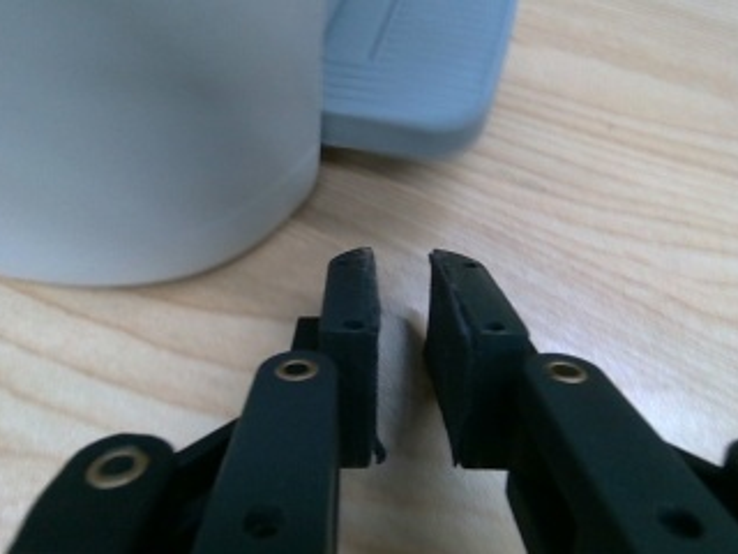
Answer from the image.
Question: How far is the spot at x=14, y=499 from me, looking through this camera? A rough figure will do.
Answer: 9 centimeters.

Question: How far is the spot at x=151, y=280 from me, looking through this camera? A rough figure will do.
Answer: 11 centimeters.

Question: How far is the spot at x=596, y=153 from me, looking through this camera? A rough figure will do.
Answer: 14 centimeters.

Question: How far is the spot at x=561, y=340 from me, looking through this camera? A rough figure will do.
Answer: 11 centimeters.

Question: How far is the spot at x=409, y=144 from me, looking through this camera? A rough figure will do.
Answer: 11 centimeters.

Question: How far is the spot at x=487, y=504 from me, looking through this camera? A rough figure will do.
Answer: 10 centimeters.

Question: How far does the camera sit from the spot at x=586, y=123? A rough figure will do.
Answer: 14 centimeters.

